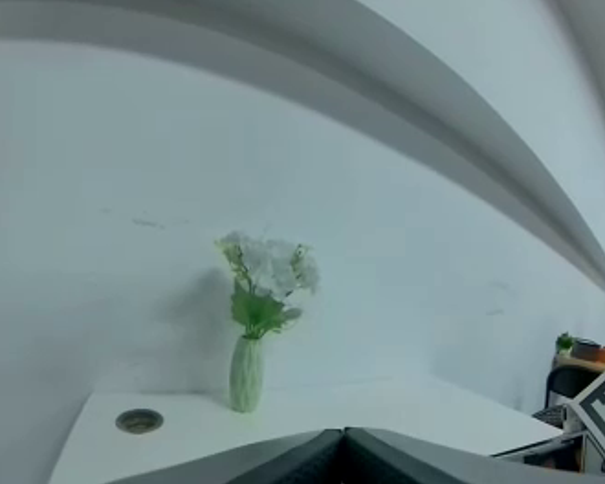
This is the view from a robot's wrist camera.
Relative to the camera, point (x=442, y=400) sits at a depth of 51 cm.
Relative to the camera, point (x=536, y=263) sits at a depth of 101 cm.
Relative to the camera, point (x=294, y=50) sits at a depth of 55 cm.
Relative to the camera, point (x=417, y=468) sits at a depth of 6 cm.
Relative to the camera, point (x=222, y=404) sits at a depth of 42 cm.
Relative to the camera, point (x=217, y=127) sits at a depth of 49 cm.
